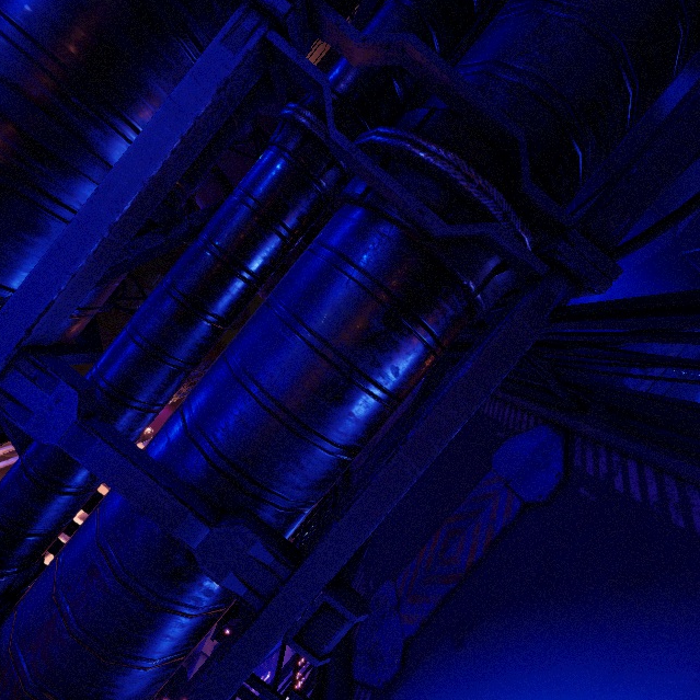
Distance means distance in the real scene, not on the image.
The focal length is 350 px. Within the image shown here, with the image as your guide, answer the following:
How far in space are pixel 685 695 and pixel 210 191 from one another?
67.8ft

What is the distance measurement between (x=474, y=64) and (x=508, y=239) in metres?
1.38

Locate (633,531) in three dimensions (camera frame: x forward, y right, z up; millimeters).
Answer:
(2238, 1805, -1160)

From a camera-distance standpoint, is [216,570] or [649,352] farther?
[649,352]

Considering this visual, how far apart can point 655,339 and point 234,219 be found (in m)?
2.83

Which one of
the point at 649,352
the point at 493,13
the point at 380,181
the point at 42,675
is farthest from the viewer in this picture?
the point at 493,13

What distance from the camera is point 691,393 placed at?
13869mm

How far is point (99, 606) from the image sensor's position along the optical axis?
2.27 meters

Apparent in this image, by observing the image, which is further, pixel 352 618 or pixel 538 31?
pixel 538 31

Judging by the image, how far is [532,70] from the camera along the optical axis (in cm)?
214

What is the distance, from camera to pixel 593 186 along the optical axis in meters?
13.6

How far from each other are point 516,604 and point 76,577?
10.1 ft

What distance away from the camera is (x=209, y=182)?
17695 mm

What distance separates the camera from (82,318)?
3.10 meters

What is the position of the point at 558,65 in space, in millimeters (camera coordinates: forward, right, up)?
(2130, 1262, 1728)

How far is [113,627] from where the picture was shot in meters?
2.28

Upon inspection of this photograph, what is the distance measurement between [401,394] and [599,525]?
5.40 feet

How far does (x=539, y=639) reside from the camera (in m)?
2.26

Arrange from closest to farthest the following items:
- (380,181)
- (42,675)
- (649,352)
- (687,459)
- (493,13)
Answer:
(380,181), (687,459), (42,675), (649,352), (493,13)

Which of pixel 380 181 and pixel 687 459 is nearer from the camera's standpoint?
pixel 380 181

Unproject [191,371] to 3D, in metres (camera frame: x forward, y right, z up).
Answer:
(3.30, -1.50, -0.21)

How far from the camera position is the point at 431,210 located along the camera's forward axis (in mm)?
1910

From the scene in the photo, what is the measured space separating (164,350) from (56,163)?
4.71ft
